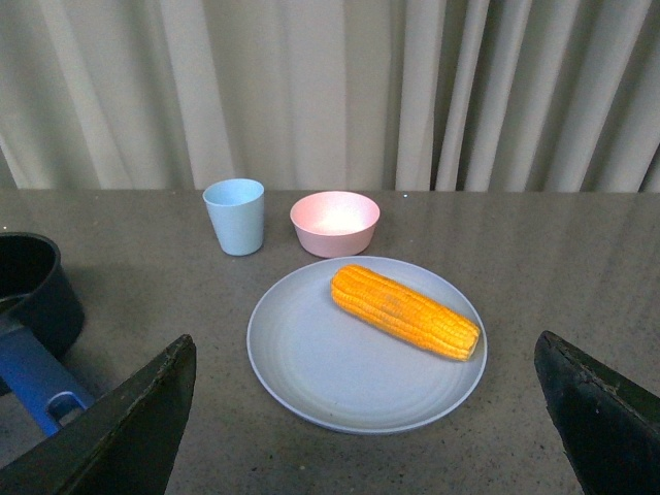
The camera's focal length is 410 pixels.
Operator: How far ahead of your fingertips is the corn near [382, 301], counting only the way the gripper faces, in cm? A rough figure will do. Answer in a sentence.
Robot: Moving straight along its axis, the tool tip reaches the level of the corn near [382, 301] after 25 cm.
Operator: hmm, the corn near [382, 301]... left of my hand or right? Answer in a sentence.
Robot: Compared with the jaws, the corn near [382, 301] is off to the right.
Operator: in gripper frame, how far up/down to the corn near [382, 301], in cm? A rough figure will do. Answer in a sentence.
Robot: The up/down move of the end effector in its own frame that lines it up with the corn near [382, 301] is 17 cm down.
